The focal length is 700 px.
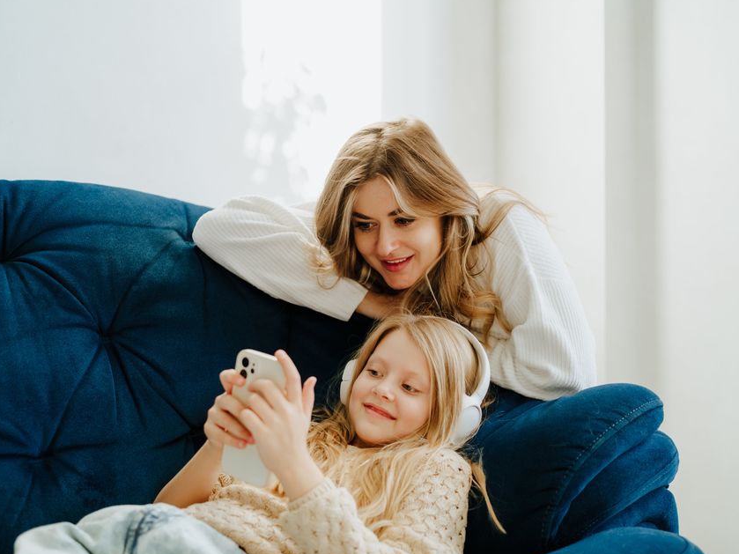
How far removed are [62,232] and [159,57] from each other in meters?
0.58

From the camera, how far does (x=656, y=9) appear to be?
195 cm

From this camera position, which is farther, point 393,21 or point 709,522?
point 393,21

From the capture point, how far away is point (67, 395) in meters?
1.19

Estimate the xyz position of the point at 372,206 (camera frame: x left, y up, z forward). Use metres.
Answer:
(-0.01, 0.14, 1.37)

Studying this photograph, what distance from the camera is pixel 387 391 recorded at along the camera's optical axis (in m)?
1.19

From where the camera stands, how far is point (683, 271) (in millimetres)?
1867

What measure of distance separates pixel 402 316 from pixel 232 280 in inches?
14.3

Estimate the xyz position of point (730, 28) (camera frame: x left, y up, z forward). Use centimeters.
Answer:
(-88, 60, 171)

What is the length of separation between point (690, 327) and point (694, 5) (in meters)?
0.83

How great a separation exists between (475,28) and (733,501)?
63.2 inches

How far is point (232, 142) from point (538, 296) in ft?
2.98

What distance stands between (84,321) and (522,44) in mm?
1628

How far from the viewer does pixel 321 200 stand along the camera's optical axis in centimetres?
142

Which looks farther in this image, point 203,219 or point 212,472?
point 203,219

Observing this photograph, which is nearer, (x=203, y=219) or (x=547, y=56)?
(x=203, y=219)

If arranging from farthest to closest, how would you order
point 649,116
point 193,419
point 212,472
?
point 649,116 → point 193,419 → point 212,472

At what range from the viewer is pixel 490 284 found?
1.47 metres

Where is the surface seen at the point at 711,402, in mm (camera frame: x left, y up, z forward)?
(-865, -317, 1779)

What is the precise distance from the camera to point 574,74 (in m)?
2.06

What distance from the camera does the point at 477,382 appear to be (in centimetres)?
129

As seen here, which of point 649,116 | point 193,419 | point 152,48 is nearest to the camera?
point 193,419

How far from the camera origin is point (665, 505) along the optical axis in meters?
1.11
